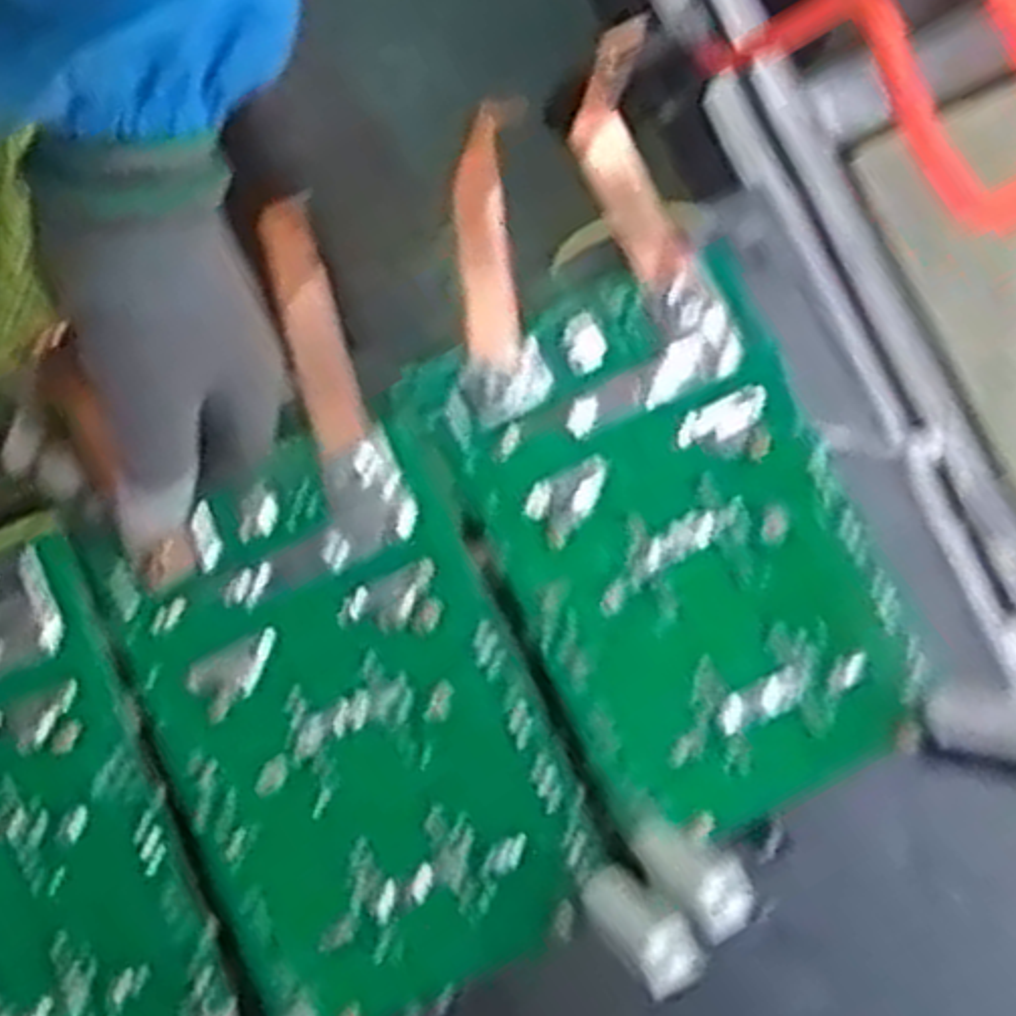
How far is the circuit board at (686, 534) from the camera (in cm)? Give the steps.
Edge pixels: (483, 105), (791, 802)
Physical size ≈ 24.4 cm
Size in the image = √((791 − 483)² + (802 − 105)²) = 762 px
Focal length ≈ 1570 px
Distance = focal length × physical size / size in the image = 1570 × 24.4 / 762 = 50.3 cm
